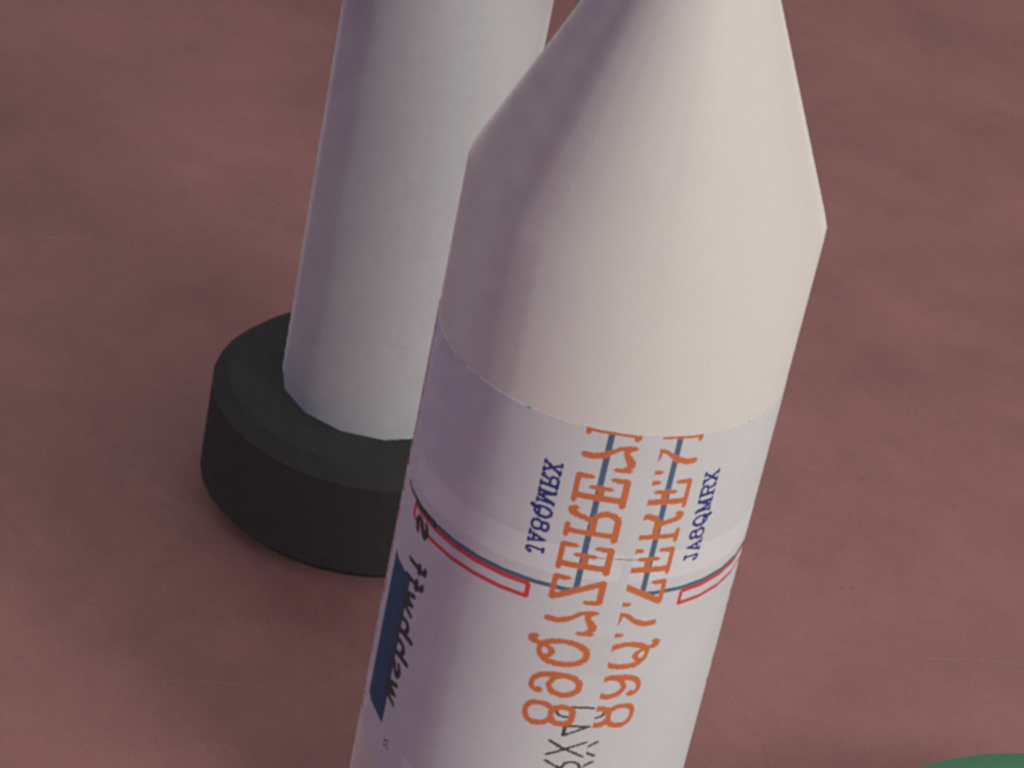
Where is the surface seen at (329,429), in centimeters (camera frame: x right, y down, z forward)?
(-4.8, 1.2, 82.4)

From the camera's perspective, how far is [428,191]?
784 mm

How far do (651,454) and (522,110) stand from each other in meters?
0.075

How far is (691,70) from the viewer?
608 millimetres

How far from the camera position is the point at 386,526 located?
81.8cm

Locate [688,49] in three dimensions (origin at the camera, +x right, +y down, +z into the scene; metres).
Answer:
(0.034, -0.065, 0.607)

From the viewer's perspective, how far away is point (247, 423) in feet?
2.698

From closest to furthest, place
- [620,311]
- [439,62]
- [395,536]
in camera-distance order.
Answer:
1. [620,311]
2. [395,536]
3. [439,62]

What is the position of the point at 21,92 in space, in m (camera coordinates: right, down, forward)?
(-0.161, -0.096, 1.022)

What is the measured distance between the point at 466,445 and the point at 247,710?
0.503 feet

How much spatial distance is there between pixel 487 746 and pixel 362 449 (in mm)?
156

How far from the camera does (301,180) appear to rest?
100.6cm

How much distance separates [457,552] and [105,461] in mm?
217

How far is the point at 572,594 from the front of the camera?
0.655 meters

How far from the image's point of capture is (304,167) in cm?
101.4

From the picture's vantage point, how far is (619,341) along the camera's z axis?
0.622m

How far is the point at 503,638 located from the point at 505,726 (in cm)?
2.3

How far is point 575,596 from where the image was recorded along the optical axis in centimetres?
65.5

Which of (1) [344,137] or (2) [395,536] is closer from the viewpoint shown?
(2) [395,536]

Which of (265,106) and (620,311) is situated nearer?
(620,311)

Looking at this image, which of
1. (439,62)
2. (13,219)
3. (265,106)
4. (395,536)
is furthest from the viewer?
(265,106)

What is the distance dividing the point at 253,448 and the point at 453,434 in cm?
17.5

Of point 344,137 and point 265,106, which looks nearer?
point 344,137
